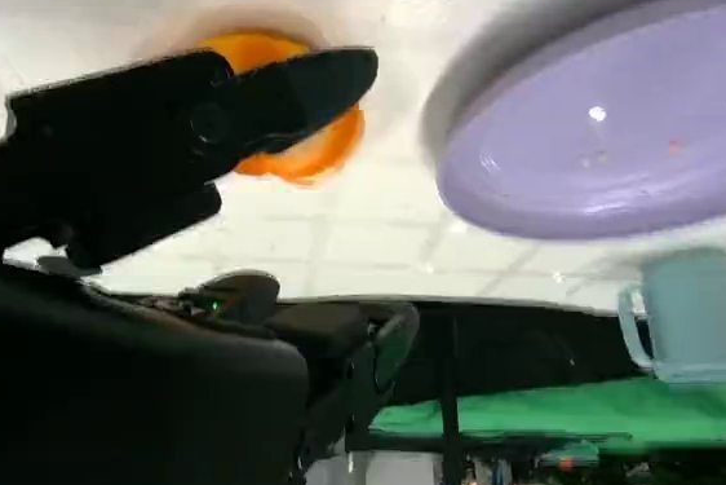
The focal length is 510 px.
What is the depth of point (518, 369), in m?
0.832
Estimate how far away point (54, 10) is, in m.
0.199
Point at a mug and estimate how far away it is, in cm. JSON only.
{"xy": [684, 289], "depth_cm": 40.1}
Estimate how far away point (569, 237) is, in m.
0.323
